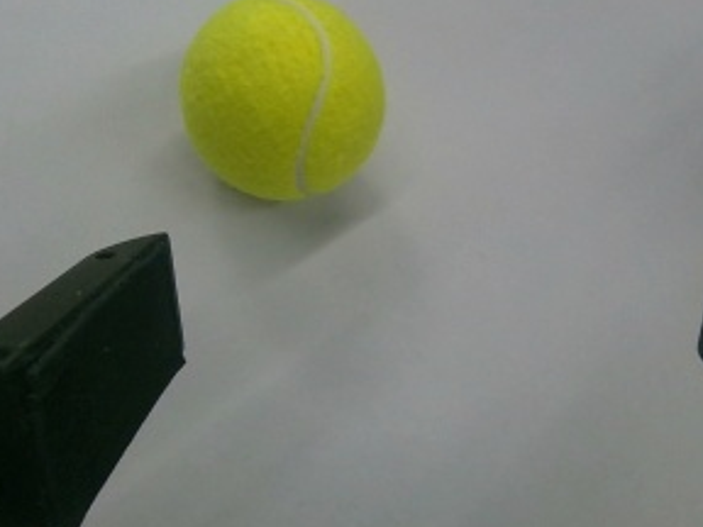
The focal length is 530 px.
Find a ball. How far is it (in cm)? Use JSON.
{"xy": [284, 96], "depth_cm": 14.8}
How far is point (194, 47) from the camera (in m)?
0.158
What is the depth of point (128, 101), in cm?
20.0
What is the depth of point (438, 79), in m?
0.252
